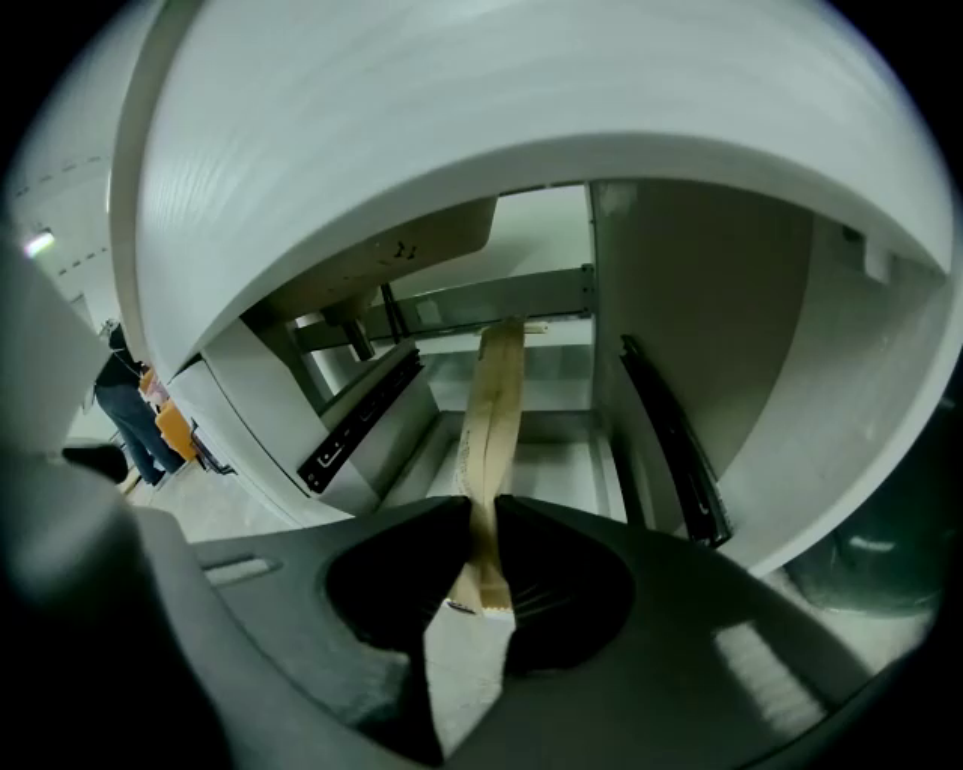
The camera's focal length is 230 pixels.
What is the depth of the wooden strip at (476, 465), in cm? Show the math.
Physical size: about 2.6 cm
Edge pixels: (458, 464), (509, 467)
Apparent size = sqrt((509 - 458)^2 + (467 - 464)^2) = 51 px
Depth = focal length * physical size / apparent size = 230 * 2.6 / 51 = 11.7 cm
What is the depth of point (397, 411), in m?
0.286
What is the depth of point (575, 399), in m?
0.555
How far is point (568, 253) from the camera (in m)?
0.454
